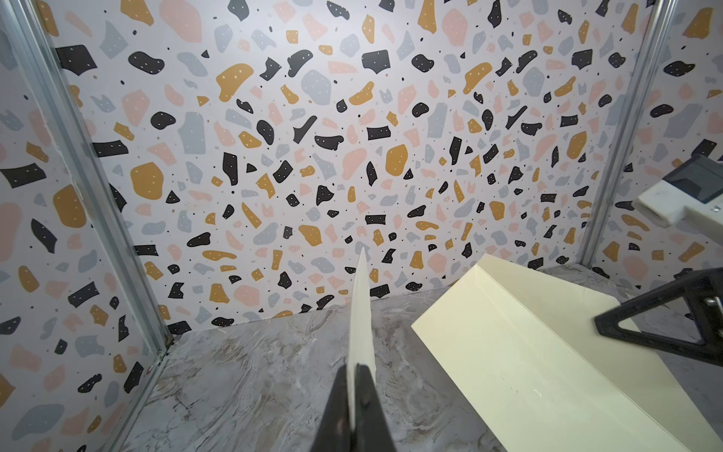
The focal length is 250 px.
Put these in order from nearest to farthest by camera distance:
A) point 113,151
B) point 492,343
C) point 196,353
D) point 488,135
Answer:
point 492,343, point 113,151, point 196,353, point 488,135

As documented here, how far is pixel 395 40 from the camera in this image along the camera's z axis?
49.7 cm

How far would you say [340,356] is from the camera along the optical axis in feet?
1.67

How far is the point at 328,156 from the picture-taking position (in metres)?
0.54

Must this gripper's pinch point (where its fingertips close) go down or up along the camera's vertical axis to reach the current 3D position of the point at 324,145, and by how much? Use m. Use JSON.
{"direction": "up", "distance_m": 0.233}

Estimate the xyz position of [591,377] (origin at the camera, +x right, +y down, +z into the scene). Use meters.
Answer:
(0.206, 0.113, 0.220)

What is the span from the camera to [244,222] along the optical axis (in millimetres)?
551

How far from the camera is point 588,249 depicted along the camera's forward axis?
77.3cm

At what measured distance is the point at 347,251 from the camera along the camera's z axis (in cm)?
63.4

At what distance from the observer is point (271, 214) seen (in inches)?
21.99

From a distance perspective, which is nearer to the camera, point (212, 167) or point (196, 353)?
point (212, 167)

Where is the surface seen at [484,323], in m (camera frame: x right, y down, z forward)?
(0.141, 0.088, 0.278)

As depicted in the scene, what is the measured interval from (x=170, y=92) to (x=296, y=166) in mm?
240

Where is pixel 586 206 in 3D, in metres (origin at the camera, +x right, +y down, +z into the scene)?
(0.677, -0.089, 0.741)

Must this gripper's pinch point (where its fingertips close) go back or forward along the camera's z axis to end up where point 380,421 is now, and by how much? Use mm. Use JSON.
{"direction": "back", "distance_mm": 27}

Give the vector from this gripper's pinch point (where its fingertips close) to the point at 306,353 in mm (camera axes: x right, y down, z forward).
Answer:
(-102, 170, 427)

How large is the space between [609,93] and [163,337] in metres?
1.20

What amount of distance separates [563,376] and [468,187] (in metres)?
0.49

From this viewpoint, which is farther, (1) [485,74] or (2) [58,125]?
(1) [485,74]

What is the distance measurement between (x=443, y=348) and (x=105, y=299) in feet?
1.95

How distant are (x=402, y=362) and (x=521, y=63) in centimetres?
65.7

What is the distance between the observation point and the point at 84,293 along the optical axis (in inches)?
16.86

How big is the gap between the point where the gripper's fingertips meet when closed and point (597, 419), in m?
0.25

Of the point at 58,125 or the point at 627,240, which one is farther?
the point at 627,240

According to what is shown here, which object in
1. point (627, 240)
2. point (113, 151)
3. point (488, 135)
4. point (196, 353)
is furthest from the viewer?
point (627, 240)

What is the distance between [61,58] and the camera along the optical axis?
39.6 cm

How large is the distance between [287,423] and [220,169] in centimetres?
44.6
